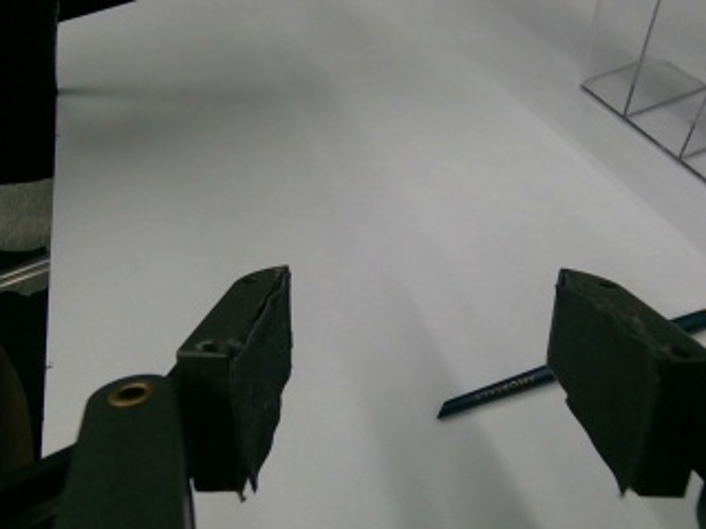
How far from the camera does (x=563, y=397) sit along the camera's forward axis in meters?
0.17

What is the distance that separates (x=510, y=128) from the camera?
27.1cm

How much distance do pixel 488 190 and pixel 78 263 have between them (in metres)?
0.22

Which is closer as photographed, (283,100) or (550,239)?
(550,239)

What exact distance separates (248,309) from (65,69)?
43.7cm

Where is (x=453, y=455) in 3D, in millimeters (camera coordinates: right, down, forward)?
(36, 67, 167)

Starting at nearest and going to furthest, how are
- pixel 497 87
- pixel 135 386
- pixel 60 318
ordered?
pixel 135 386 < pixel 60 318 < pixel 497 87

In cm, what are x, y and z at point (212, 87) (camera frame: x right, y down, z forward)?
(-10.3, -13.2, 36.0)

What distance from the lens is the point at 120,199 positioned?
29.3 centimetres

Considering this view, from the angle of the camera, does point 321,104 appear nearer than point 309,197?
No

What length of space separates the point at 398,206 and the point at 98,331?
0.520 feet

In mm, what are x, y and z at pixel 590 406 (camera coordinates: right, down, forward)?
(42, 25, 83)

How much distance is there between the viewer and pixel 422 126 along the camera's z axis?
0.946ft

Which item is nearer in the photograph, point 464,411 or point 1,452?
point 464,411

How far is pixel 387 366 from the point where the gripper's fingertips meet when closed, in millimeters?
89

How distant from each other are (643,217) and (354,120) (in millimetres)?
175

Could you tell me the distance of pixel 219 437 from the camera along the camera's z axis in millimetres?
68

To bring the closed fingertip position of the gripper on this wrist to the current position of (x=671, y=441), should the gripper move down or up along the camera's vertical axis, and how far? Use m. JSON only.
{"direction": "down", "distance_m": 0.020}

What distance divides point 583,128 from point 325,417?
0.21 meters

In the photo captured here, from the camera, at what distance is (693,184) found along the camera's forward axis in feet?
0.73

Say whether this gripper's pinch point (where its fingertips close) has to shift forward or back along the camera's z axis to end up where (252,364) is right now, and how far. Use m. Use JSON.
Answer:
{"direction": "back", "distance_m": 0.039}

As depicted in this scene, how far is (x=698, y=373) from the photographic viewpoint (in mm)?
64

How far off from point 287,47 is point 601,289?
0.36 metres

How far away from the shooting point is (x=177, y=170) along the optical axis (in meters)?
0.30

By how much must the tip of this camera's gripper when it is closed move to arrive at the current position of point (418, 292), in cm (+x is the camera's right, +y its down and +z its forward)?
(1.5, 0.6, 10.2)

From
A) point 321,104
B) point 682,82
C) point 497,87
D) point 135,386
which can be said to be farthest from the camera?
point 321,104

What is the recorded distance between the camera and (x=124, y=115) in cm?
35.3
